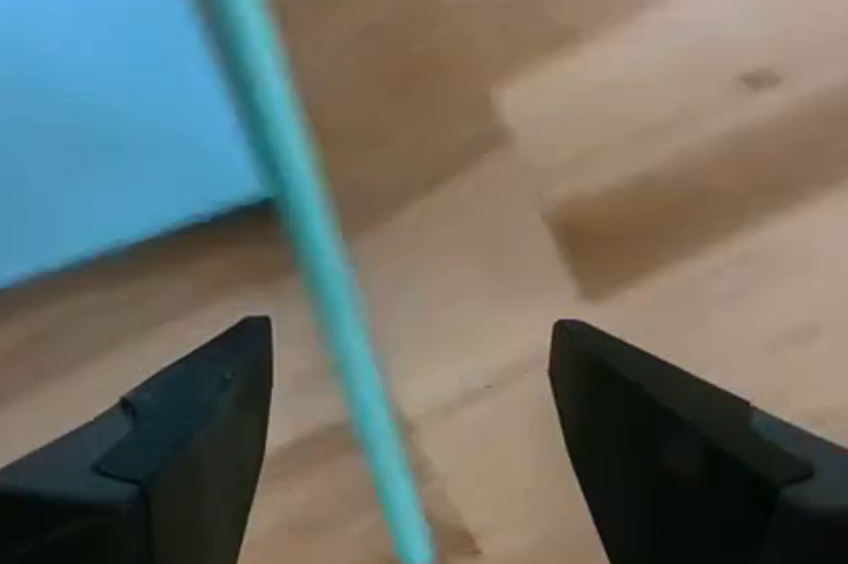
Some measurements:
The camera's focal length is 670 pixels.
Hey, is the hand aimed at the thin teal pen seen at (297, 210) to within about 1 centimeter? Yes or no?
no
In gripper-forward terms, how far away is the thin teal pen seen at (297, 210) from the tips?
0.017 meters
